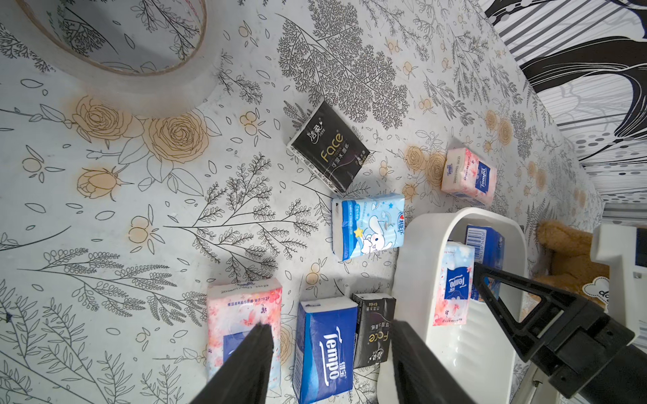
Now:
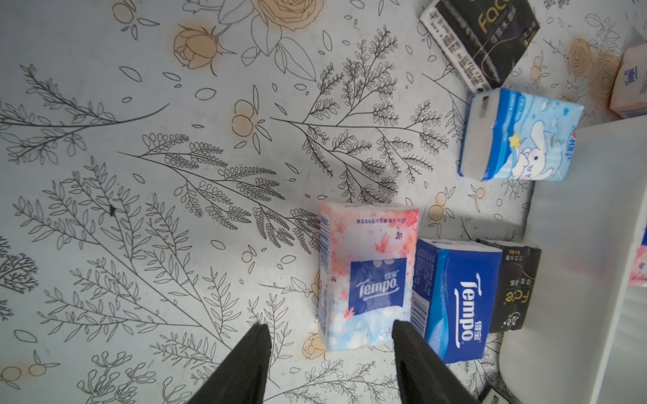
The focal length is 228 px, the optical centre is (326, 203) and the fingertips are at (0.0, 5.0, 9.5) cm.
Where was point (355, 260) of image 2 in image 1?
[226, 334]
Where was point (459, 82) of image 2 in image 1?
[323, 184]
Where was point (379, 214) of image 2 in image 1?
[247, 296]
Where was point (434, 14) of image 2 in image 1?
[292, 148]
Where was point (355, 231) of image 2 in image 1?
[226, 312]
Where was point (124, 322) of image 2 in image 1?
out of view
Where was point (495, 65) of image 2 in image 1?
[338, 179]
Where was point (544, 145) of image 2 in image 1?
[380, 230]
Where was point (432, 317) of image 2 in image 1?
[306, 365]
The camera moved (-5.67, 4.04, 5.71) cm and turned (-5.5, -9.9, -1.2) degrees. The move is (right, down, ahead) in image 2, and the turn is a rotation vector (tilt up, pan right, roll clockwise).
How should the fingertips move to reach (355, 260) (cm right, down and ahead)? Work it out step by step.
Match in image 1: (226, 334)
Lens distortion: small
With the camera's turn undone = (226, 334) rotated by (5.5, 9.9, 1.2) degrees = (271, 299)
Parallax in x = 271 - 355 = -84 px
Pixels from centre = 271 - 326 = -55 px
Depth = (focal length * move right - pixels from centre * move ahead) / parallax = (228 * (-5.67) - (-55) * 5.71) / (-84) = (-1292.76 - (-314.05)) / (-84) = -978.71 / (-84) = 11.7 cm
Right of the camera ~ 1.4 cm
Down from the camera ~ 2.7 cm
Offset = (right, down, depth) - fingertips = (1.4, 2.7, 11.7) - (0.0, 5.0, 9.5) = (1.4, -2.3, 2.2) cm
Between the fingers? no
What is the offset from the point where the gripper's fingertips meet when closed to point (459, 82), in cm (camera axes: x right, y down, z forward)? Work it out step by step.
Match in image 1: (323, 184)
Lens distortion: small
With the camera's turn undone = (323, 184) rotated by (5.5, 9.9, 1.2) degrees = (364, 162)
Parallax in x = 364 - 459 = -95 px
Pixels from centre = 364 - 326 = 38 px
Depth = (focal length * move right - pixels from centre * move ahead) / parallax = (228 * (-5.67) - 38 * 5.71) / (-95) = (-1292.76 - 216.98) / (-95) = -1509.74 / (-95) = 15.9 cm
Right of the camera ~ 9.3 cm
Down from the camera ~ -7.9 cm
Offset = (right, down, depth) - fingertips = (9.3, -7.9, 15.9) - (0.0, 5.0, 9.5) = (9.3, -12.9, 6.4) cm
Between the fingers? no
